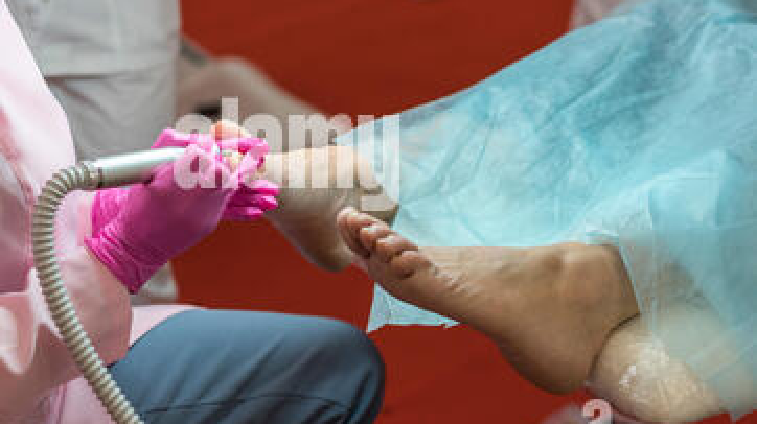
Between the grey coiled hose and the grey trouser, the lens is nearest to the grey coiled hose.
